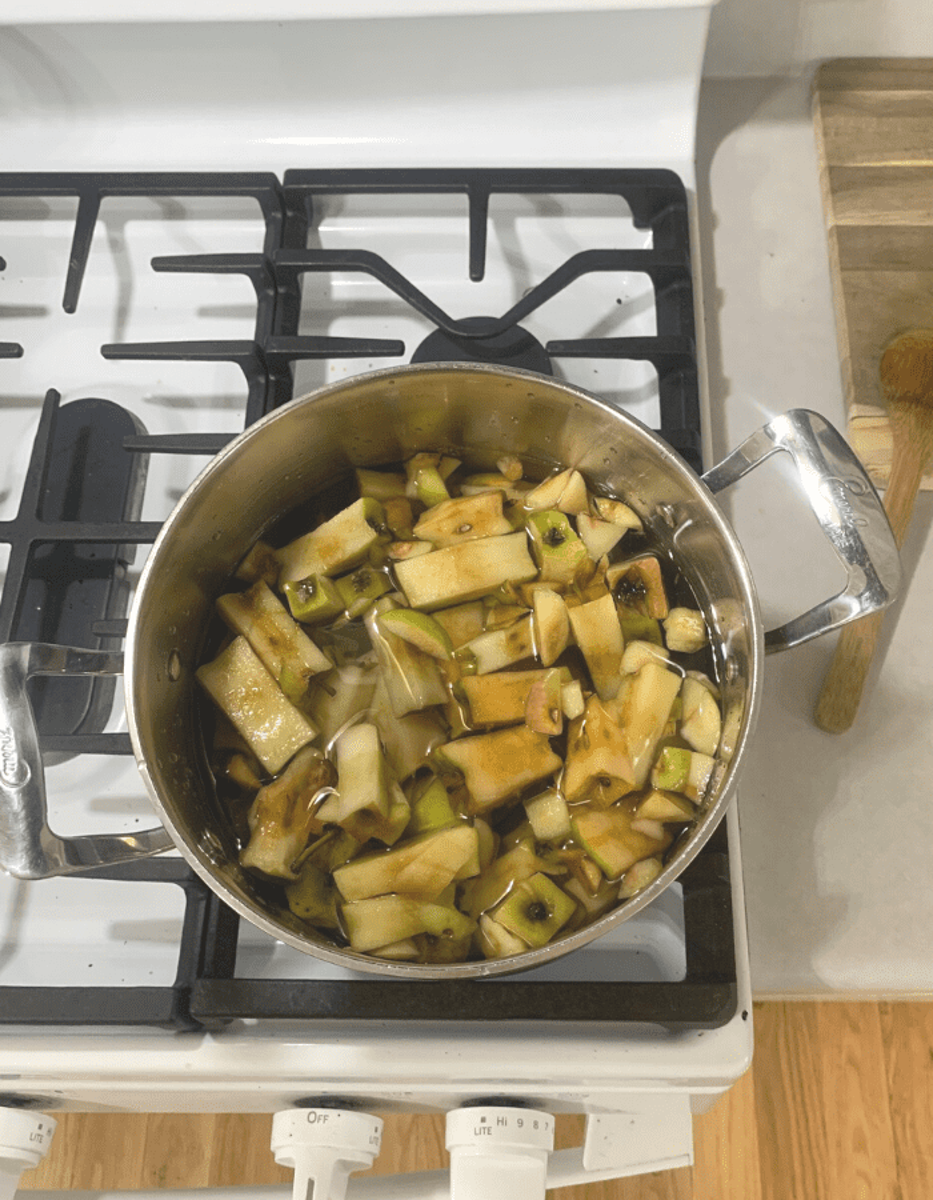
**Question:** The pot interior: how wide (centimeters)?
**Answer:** 24.6 centimeters

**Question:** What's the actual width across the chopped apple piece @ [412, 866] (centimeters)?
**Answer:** 2.3 centimeters

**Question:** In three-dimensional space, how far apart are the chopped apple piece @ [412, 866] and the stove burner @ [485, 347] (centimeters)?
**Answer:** 24.3 centimeters

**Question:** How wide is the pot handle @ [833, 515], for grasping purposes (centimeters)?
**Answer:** 8.1 centimeters

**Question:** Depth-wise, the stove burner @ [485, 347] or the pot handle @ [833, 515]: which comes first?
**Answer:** the pot handle

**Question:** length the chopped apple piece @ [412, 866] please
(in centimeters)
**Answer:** 5.7 centimeters

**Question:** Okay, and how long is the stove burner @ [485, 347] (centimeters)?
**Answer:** 5.8 centimeters

